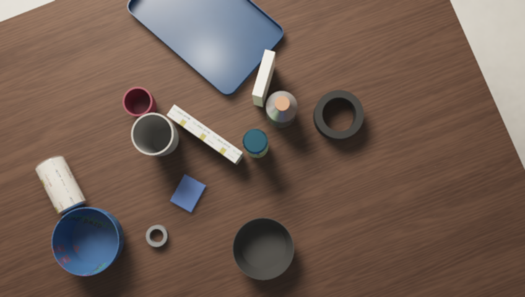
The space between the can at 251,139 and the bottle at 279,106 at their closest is 0.035 m.
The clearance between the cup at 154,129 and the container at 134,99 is 0.019 m.
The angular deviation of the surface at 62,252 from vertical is 6°.
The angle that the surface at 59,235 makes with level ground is 86°.
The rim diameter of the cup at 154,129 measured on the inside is 0.081 m.
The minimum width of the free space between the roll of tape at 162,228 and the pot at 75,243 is 0.048 m.
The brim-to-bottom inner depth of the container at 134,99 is 0.066 m.
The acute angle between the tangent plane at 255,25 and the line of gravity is 90°.
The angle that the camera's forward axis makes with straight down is 5°.
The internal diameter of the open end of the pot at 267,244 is 0.131 m.
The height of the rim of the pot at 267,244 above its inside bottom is 0.054 m.
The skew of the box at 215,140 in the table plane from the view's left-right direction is 35°.
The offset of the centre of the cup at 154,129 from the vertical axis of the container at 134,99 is 0.093 m.
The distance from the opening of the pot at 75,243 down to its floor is 0.083 m.
